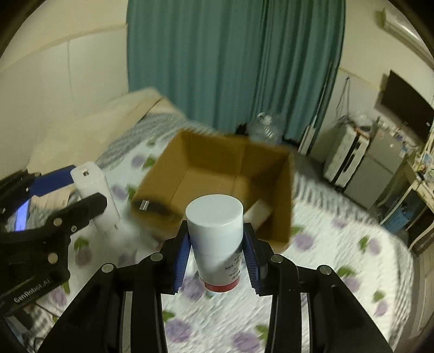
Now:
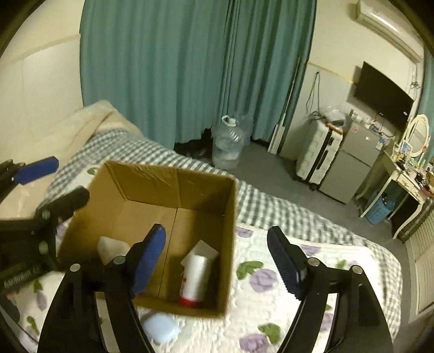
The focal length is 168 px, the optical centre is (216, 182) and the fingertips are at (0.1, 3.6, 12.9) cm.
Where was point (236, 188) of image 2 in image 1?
[290, 160]
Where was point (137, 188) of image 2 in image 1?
[206, 156]
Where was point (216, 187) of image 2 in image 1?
[273, 158]
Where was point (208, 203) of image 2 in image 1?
[264, 173]
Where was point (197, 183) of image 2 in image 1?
[261, 154]
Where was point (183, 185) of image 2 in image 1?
[247, 155]
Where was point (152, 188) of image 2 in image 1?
[220, 156]
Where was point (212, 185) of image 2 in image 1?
[272, 156]
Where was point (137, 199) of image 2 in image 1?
[201, 166]
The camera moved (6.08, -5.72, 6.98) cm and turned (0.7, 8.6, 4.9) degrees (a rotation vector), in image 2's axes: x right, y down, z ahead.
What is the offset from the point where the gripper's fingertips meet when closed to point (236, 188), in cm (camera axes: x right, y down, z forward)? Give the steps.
Same point in image 1: (290, 160)
Lens distortion: too large to triangulate
Depth by eye ≈ 22.4 cm
Right of the camera = (x - centre x) · depth / focal length = (236 - 216) · 22.4 / 168 = 2.7 cm
Down from the camera = (y - centre y) · depth / focal length = (188 - 182) · 22.4 / 168 = 0.8 cm
From the fingertips = (right, down, depth) - fingertips = (2.7, 0.8, 22.4) - (0.1, 3.6, 12.9) = (2.6, -2.8, 9.5) cm
Would closing now pinch that exact spot? no
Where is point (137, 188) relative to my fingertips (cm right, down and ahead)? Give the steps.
Same point in image 1: (206, 156)
Lens distortion: too large to triangulate
Depth by eye ≈ 27.8 cm
Right of the camera ≈ -14.2 cm
Down from the camera ≈ 1.1 cm
From the fingertips = (right, down, depth) - fingertips = (-14.2, 1.1, 27.8) - (0.1, 3.6, 12.9) = (-14.3, -2.5, 14.9) cm
Would closing now pinch that exact spot? no
